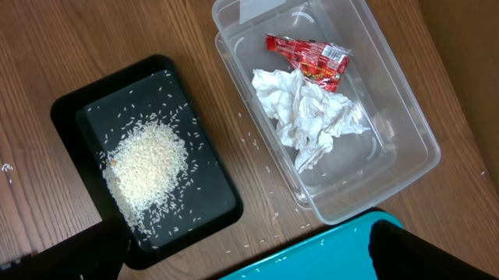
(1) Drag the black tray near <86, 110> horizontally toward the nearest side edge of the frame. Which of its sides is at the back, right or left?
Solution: Right
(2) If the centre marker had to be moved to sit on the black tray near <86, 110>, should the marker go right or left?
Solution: Left
